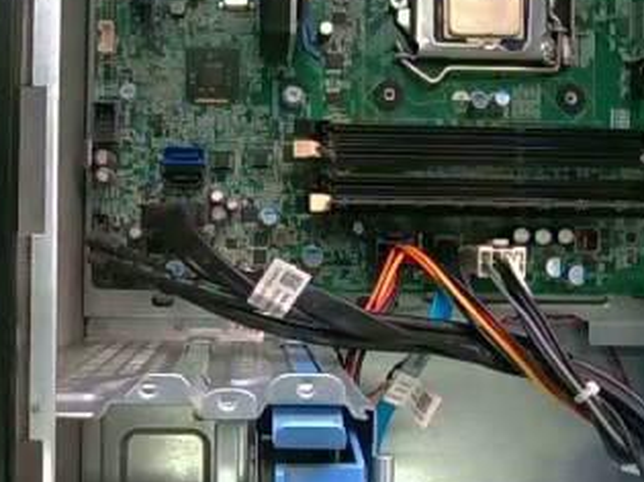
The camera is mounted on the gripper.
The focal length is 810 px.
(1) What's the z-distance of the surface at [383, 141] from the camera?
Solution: 0.322 meters
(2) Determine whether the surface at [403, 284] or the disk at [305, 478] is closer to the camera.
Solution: The disk at [305, 478]
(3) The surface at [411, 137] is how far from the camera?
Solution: 0.323 meters
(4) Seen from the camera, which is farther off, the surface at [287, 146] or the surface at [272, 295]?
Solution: The surface at [287, 146]
